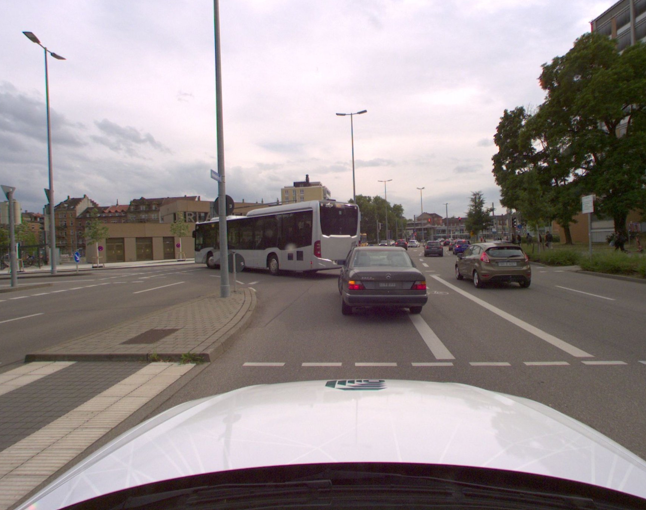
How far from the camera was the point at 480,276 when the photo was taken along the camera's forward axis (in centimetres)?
1078

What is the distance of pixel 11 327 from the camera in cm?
732

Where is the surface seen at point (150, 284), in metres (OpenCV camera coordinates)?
(-6.53, 1.08, 14.46)

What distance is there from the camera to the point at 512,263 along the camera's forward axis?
1037 centimetres

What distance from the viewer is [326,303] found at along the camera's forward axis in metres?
9.06

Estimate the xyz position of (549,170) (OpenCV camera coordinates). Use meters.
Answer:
(22.58, -8.34, 34.24)

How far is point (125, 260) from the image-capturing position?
44.3 meters

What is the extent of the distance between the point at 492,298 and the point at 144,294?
10.2 meters

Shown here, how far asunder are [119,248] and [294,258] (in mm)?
36354

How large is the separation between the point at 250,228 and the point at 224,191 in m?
13.5

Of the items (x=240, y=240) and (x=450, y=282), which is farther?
(x=240, y=240)

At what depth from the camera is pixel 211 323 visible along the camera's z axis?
655 centimetres

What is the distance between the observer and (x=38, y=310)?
9382mm

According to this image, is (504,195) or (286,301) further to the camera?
(504,195)

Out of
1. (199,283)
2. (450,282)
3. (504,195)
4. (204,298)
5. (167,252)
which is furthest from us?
(167,252)

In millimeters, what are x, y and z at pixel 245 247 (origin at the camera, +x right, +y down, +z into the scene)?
(-3987, -405, 19354)

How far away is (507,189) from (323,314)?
35.8 m

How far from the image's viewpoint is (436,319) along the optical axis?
22.5ft

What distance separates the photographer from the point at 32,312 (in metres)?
9.06

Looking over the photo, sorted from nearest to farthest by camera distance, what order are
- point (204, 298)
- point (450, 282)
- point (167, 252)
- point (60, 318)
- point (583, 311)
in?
1. point (583, 311)
2. point (60, 318)
3. point (204, 298)
4. point (450, 282)
5. point (167, 252)

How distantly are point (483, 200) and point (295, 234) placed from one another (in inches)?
1239

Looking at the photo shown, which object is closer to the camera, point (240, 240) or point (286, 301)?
point (286, 301)

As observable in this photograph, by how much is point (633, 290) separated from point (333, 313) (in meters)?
8.81
